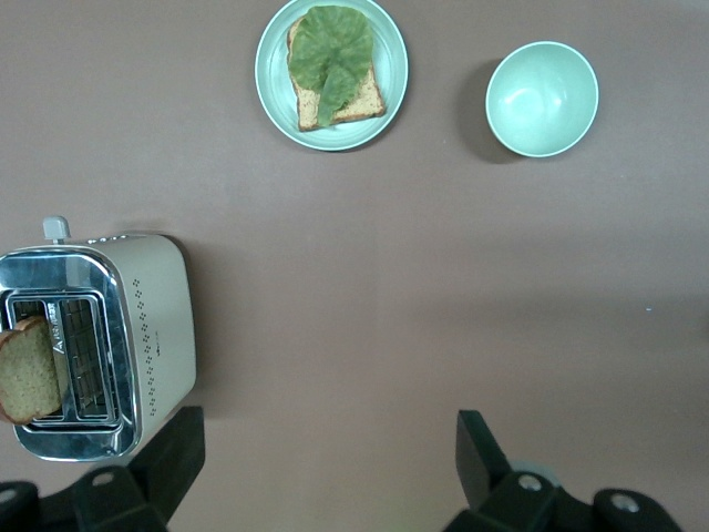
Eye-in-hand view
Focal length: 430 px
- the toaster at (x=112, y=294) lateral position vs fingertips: 0.252m left
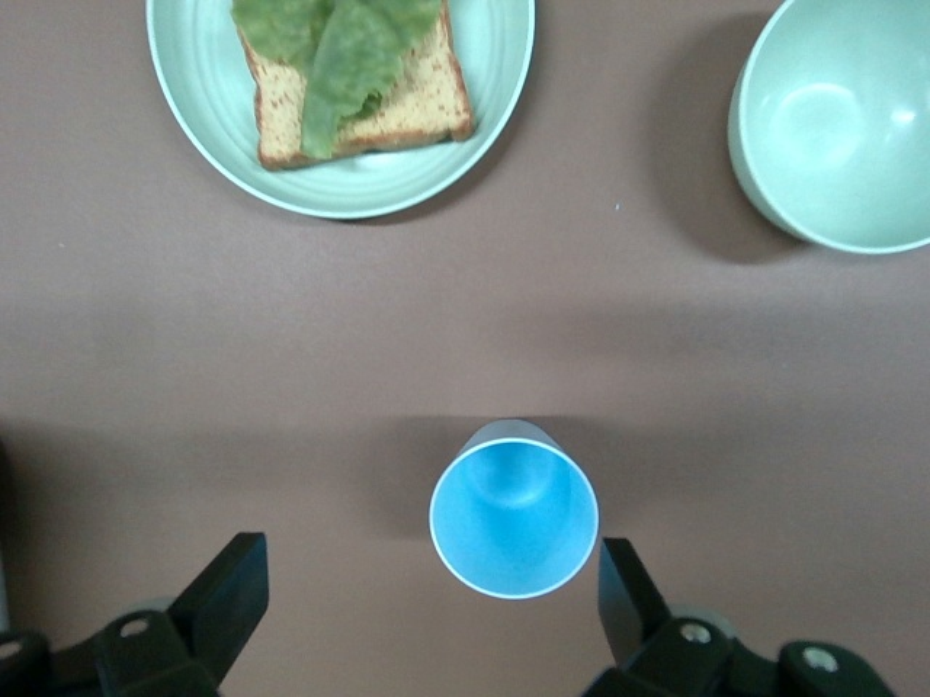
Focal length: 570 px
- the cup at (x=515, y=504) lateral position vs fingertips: 0.037m right
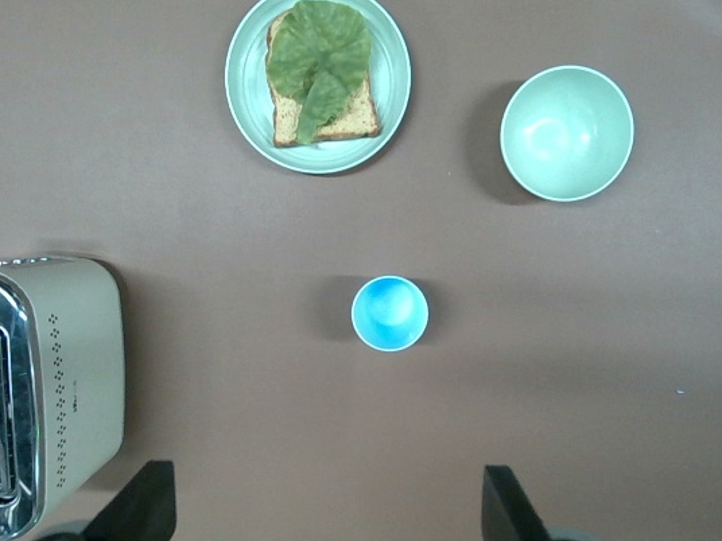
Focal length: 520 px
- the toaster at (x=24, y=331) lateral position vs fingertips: 0.277m left
